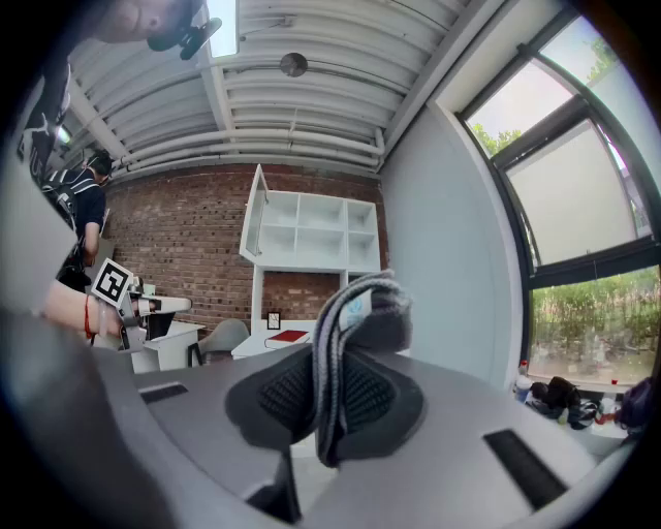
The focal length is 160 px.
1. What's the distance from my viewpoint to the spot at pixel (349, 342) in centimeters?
9.7
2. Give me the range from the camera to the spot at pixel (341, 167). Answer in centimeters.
180.1
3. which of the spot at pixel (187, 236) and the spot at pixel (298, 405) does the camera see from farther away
spot at pixel (187, 236)
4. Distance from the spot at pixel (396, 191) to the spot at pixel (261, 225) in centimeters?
145.3
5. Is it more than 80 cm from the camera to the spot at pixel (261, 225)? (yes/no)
Yes.
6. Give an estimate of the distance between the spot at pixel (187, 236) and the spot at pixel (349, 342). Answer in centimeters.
195.9
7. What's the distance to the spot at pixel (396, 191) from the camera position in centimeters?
159.3
